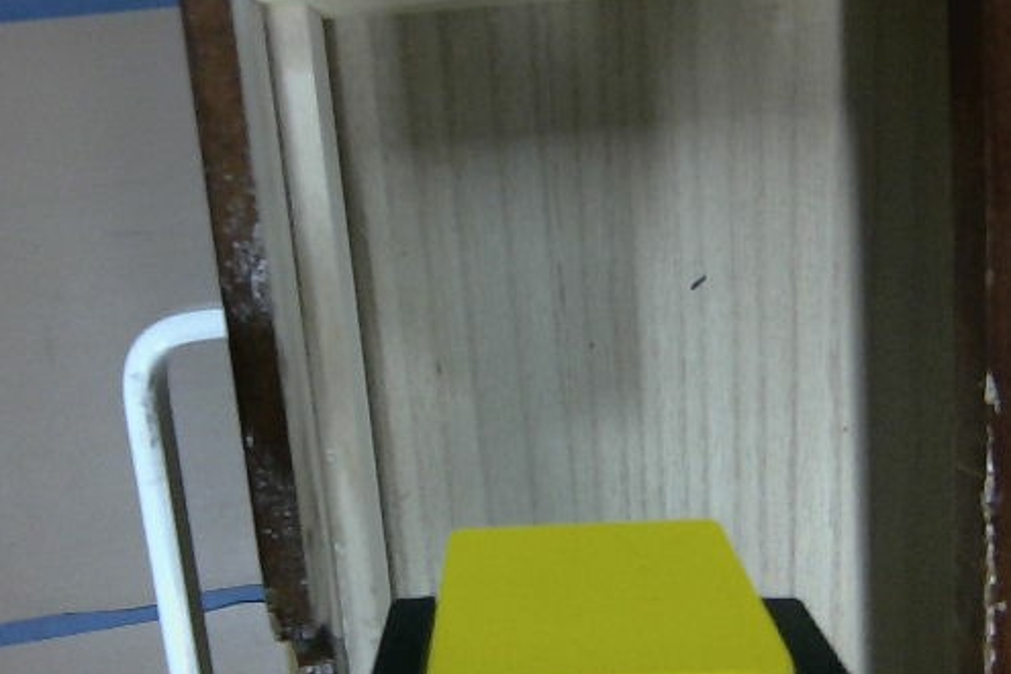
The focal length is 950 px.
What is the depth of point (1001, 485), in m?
0.192
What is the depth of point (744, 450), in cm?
27.3
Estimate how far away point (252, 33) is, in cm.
18.7
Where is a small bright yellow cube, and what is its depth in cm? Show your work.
Pixel: (609, 658)
Edge pixels: (429, 658), (789, 658)
Size in pixels = 789 - 429 = 360 px
True size: about 4.8 cm
Depth = focal length * true size / size in pixels = 950 * 4.8 / 360 = 12.7 cm
